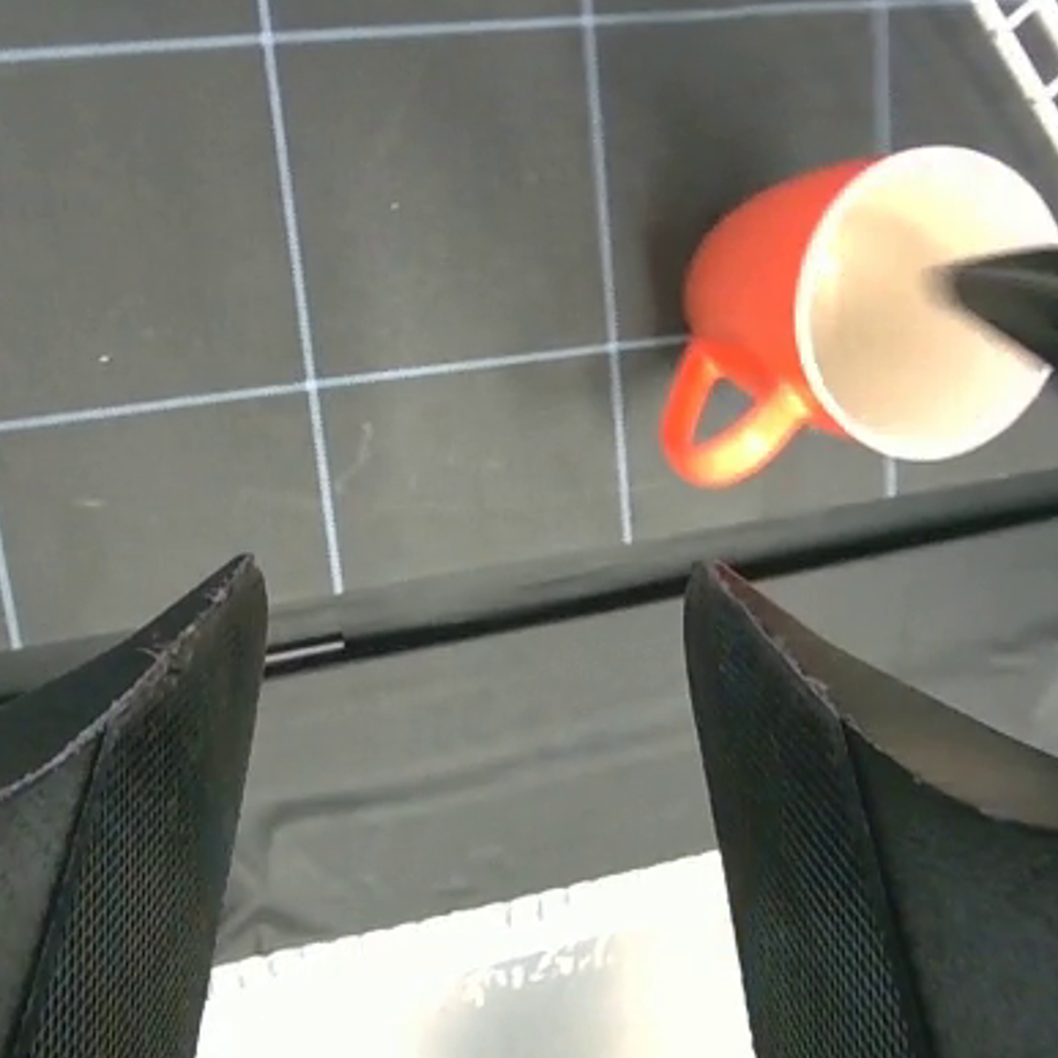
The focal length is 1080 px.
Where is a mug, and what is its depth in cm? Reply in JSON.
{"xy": [862, 293], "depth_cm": 35.2}
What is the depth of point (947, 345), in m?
0.320
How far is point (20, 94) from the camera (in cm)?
31.6
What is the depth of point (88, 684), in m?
0.099
